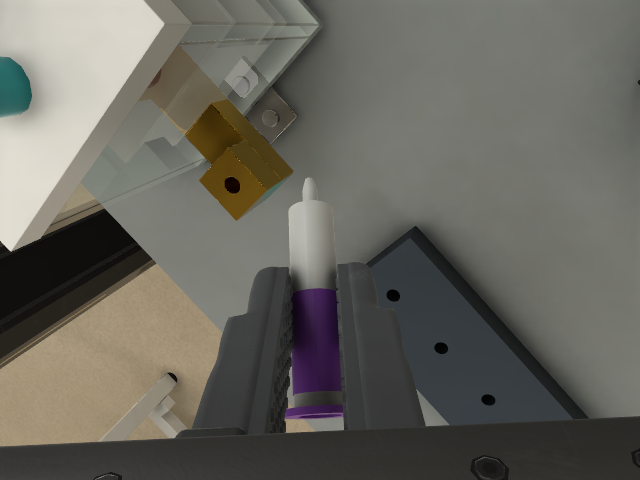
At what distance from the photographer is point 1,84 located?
15.0cm

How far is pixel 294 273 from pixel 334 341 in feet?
0.081

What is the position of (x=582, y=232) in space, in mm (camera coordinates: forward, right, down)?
(257, 132, -4)

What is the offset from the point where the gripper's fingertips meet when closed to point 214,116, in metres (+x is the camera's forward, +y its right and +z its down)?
(0.063, -0.045, -0.071)

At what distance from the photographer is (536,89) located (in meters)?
0.241

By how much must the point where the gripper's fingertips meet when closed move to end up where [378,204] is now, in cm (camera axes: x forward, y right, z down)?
(12.4, 3.4, -3.7)

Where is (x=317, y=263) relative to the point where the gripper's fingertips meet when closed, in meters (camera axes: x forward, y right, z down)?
(-0.005, 0.001, -0.009)

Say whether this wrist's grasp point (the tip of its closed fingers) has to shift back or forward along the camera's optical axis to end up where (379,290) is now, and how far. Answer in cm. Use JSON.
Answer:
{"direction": "forward", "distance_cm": 12.1}

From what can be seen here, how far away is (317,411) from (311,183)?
0.247ft

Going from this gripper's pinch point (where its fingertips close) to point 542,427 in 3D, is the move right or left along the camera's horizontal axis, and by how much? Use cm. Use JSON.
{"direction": "right", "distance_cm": 3.3}

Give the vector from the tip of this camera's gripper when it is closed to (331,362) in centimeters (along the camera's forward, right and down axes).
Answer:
(-1.6, 0.5, 1.8)

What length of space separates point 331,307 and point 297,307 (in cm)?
1.0

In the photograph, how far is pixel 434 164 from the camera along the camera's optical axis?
269mm

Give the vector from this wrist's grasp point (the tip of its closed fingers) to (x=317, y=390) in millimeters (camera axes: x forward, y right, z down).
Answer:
(-20, 1, 25)

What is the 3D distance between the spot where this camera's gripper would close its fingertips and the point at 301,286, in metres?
0.008

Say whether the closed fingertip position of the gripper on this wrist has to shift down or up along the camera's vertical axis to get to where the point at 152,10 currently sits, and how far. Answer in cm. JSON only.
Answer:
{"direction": "up", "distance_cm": 7.8}

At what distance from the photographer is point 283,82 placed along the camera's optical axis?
279 mm

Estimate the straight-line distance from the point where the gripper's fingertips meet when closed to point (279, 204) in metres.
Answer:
0.151

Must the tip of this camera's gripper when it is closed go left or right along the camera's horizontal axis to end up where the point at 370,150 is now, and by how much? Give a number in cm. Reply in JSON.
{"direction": "right", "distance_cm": 2.9}

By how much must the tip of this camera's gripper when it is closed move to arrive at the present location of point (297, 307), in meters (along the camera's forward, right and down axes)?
(-0.008, -0.005, 0.004)
